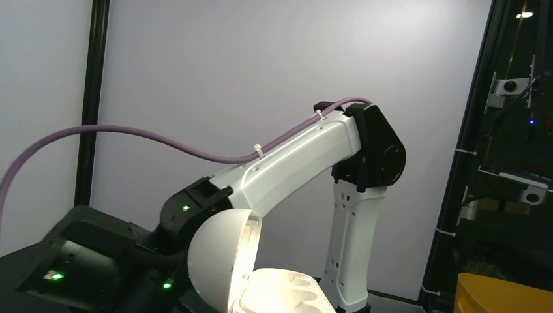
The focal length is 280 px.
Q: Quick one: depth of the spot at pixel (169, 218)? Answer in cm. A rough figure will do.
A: 26 centimeters
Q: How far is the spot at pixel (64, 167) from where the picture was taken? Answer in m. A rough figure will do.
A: 0.79 meters
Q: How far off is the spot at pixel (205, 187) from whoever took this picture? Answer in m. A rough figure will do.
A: 0.29 meters
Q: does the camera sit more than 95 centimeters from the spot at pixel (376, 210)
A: no
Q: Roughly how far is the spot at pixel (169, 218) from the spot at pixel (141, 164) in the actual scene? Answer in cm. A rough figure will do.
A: 62 centimeters
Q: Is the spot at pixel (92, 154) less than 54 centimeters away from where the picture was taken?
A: no
